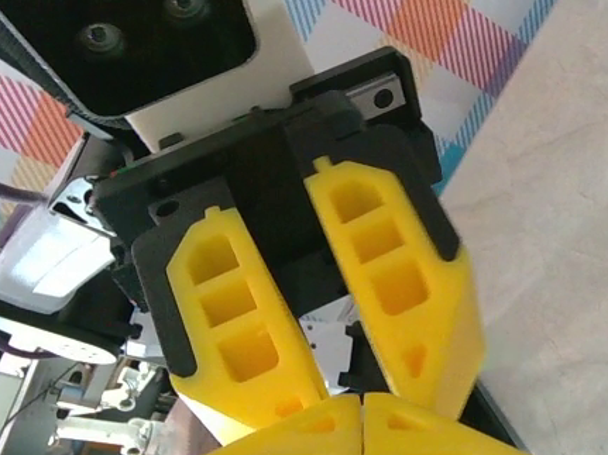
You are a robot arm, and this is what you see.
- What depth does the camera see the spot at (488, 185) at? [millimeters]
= 667
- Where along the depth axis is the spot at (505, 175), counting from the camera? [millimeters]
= 644
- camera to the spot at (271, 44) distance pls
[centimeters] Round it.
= 15
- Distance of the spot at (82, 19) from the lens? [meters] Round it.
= 0.11
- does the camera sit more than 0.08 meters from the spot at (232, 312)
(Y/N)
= Y
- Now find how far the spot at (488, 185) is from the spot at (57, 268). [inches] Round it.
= 19
